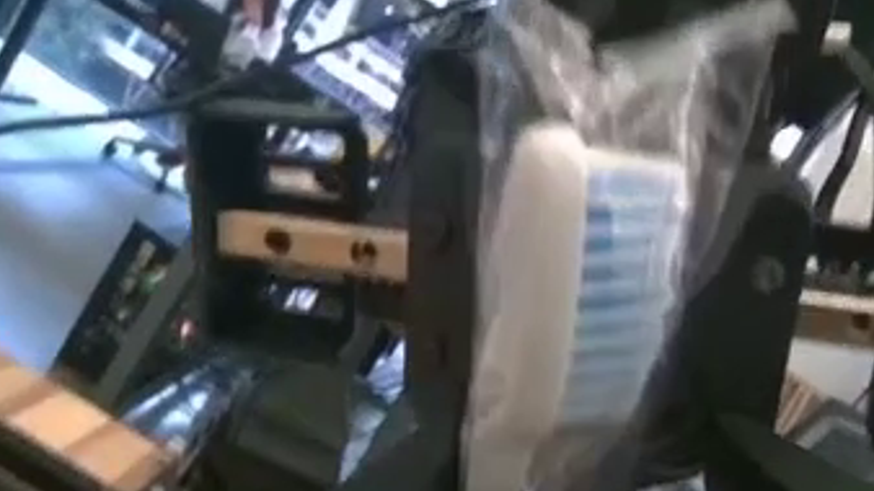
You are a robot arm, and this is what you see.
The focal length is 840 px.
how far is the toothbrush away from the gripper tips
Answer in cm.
About 3.9 cm.
